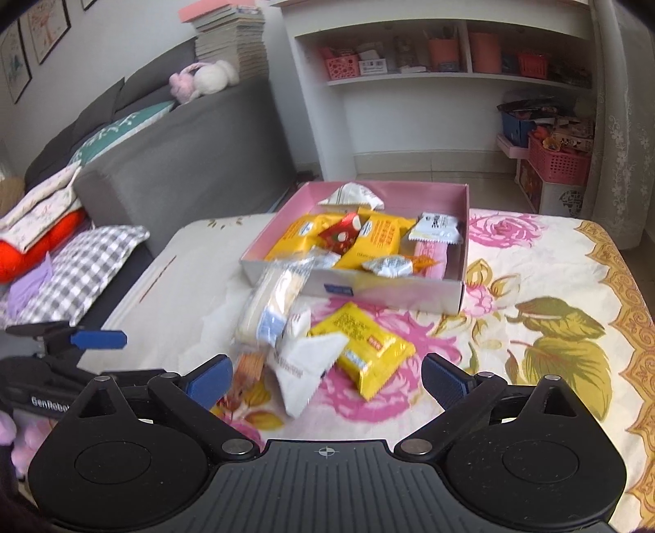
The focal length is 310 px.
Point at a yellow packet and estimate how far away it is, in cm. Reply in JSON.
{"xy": [364, 352], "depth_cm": 25.3}
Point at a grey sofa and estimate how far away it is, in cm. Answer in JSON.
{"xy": [184, 163], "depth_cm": 65.9}
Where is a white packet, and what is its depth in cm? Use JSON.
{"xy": [303, 368], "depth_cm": 23.9}
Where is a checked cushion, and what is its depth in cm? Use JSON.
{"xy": [77, 270], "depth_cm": 41.9}
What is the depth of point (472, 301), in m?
0.293
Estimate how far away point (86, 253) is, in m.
0.451
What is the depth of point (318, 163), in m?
1.247
